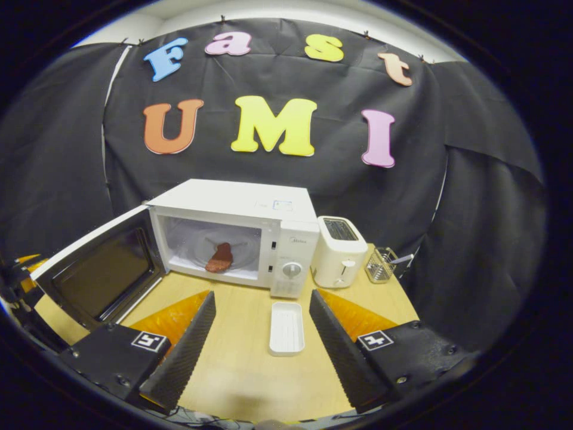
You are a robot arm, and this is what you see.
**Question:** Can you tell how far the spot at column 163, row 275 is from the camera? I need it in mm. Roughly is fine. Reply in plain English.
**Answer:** The distance between the camera and the spot at column 163, row 275 comes out to 446 mm.

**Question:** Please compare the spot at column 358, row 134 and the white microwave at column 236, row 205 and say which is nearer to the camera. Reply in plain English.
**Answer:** Comparing the spot at column 358, row 134 with the white microwave at column 236, row 205, the nearer to the camera is the white microwave at column 236, row 205.

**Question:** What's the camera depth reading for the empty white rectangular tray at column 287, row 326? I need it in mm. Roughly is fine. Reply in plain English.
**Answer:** Judging by eye, the empty white rectangular tray at column 287, row 326 is 363 mm from the camera.

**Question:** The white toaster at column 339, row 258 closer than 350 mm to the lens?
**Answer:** Nope

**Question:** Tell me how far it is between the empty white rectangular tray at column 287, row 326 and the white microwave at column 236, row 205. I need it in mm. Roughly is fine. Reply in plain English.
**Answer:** Between the empty white rectangular tray at column 287, row 326 and the white microwave at column 236, row 205, the distance is 343 mm.

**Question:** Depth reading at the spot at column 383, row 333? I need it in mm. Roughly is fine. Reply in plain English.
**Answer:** Measured from the camera, the spot at column 383, row 333 is 70 mm away.

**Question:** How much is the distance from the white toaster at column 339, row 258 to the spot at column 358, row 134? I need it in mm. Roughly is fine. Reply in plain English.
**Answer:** The segment joining the white toaster at column 339, row 258 and the spot at column 358, row 134 has a length of 646 mm.

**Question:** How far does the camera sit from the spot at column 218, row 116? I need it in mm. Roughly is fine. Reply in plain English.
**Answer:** The spot at column 218, row 116 appears at a camera distance of 710 mm.

